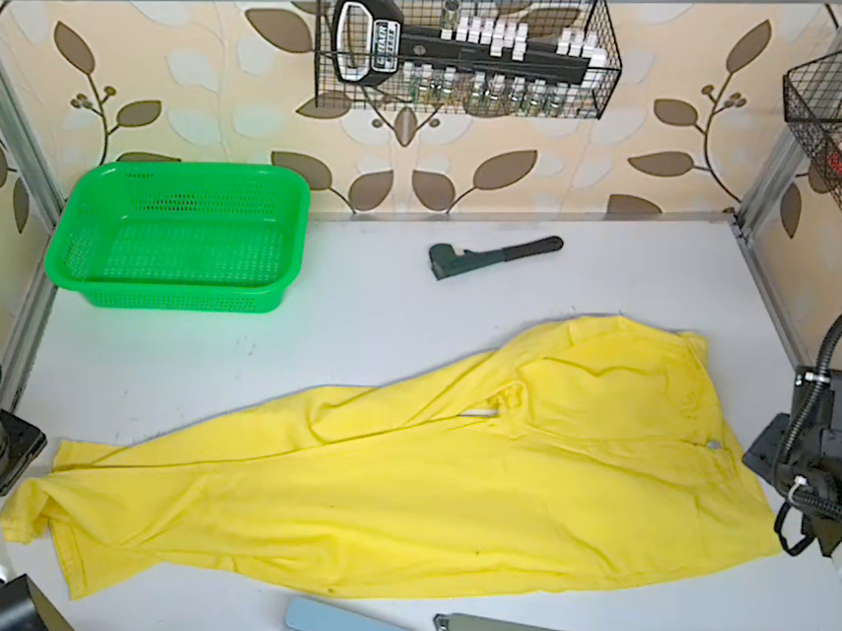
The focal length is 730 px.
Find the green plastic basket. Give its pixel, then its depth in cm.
(143, 237), 120.5 cm
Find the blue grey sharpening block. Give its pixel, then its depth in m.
(313, 620), 0.787 m
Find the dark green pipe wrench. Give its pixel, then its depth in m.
(445, 261), 1.156 m
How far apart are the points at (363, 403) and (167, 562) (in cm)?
31.4
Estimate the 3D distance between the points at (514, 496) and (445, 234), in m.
0.47
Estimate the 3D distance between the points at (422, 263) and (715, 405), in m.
0.47
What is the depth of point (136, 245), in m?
1.20
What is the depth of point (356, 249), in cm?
121.3
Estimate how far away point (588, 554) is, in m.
0.87
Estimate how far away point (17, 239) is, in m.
1.16
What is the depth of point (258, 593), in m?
0.84
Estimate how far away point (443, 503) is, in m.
0.91
